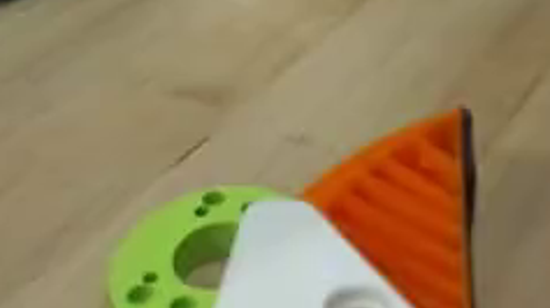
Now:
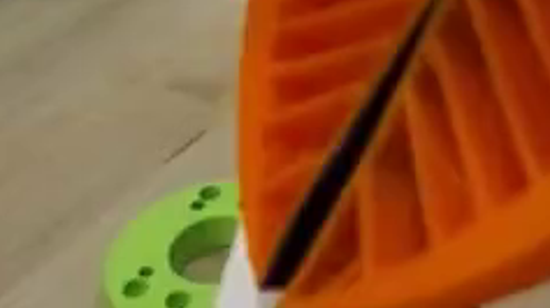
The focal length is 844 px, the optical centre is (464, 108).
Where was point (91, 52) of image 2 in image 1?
[95, 59]
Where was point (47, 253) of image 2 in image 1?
[52, 260]
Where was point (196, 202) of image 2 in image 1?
[199, 208]
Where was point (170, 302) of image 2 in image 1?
out of view
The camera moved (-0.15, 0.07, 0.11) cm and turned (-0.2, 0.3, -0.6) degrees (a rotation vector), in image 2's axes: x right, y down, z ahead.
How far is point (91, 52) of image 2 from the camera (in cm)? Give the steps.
Match in image 1: (95, 59)
Lens distortion: small
Corrected for the turn = (95, 59) rotated by (0.2, -0.3, 0.6) degrees = (90, 52)
Parallax in x = 90 - 91 = -1 px, too small to triangulate
Depth by eye ≈ 50.1 cm
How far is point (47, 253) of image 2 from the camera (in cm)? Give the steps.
Match in image 1: (52, 260)
Lens distortion: small
Corrected for the turn = (52, 260) rotated by (0.2, -0.3, 0.6) degrees = (45, 253)
Parallax in x = 45 - 47 = -2 px, too small to triangulate
Depth by eye ≈ 37.8 cm
